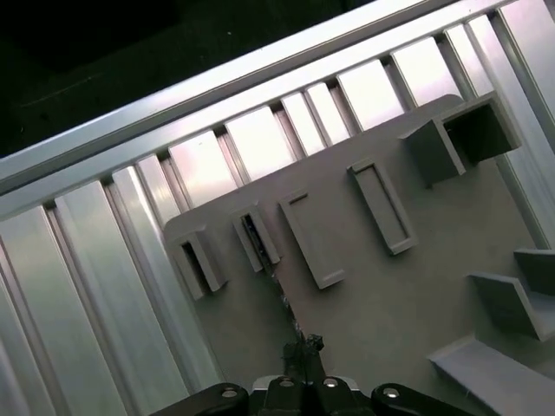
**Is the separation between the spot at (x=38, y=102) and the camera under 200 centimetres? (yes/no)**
Yes

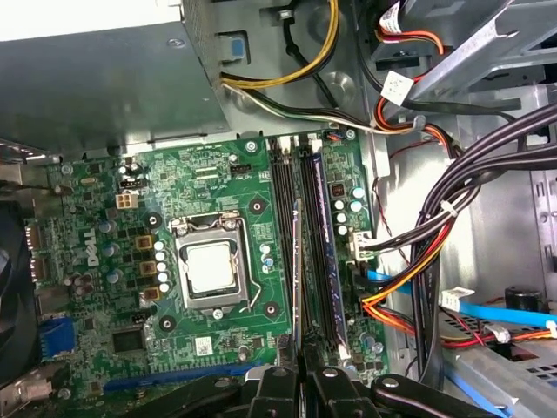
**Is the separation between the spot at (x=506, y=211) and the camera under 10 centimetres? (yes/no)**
No

